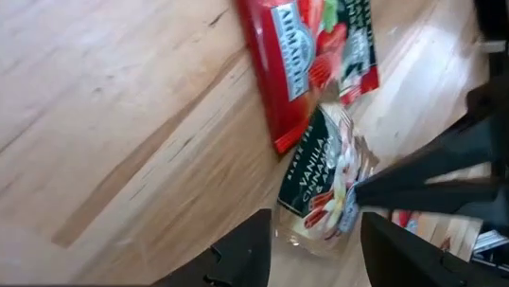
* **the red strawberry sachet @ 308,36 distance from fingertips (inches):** 3
